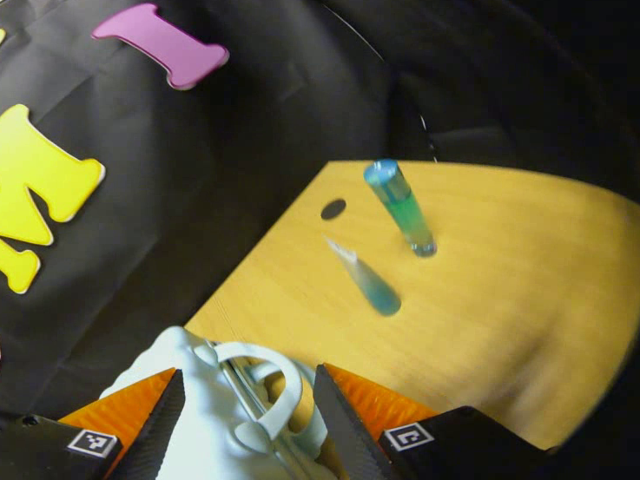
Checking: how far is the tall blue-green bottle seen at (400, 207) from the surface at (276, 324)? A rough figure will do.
Roughly 262 millimeters.

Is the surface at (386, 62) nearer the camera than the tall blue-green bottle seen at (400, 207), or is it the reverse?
The tall blue-green bottle seen at (400, 207).

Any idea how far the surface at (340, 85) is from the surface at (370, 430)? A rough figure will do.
Roughly 659 millimeters.

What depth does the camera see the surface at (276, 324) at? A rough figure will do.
Roughly 391 millimeters.

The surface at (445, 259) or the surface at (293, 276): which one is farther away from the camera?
The surface at (293, 276).

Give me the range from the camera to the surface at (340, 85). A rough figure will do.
Roughly 536 millimeters.

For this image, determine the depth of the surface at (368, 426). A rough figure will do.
Roughly 77 millimeters.

